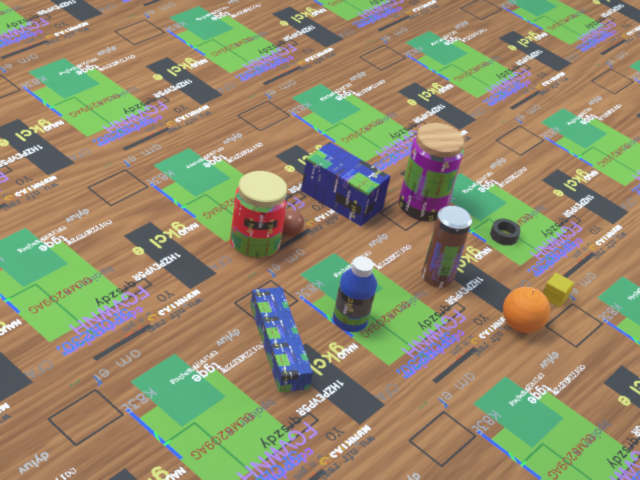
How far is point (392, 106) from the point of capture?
7.202 feet

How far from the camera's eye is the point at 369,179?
6.202 ft

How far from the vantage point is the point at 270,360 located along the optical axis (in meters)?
1.640

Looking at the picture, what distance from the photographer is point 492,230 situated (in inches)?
76.14

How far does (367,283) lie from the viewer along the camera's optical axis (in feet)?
5.477

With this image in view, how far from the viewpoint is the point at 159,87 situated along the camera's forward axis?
2128mm

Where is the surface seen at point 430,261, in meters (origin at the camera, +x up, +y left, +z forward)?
(-0.034, -0.174, 1.797)

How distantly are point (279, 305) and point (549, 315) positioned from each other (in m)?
0.418

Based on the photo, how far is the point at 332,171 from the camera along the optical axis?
1.892 m

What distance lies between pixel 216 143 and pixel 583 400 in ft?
2.556

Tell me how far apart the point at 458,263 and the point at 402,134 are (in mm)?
408

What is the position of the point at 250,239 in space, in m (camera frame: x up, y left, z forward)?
(0.001, 0.108, 1.781)

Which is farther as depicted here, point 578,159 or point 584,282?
point 578,159

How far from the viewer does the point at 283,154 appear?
2.029 metres

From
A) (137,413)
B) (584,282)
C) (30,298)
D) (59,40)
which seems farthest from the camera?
(59,40)

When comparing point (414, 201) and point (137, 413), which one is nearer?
point (137, 413)

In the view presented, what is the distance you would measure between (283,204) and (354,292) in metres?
0.193
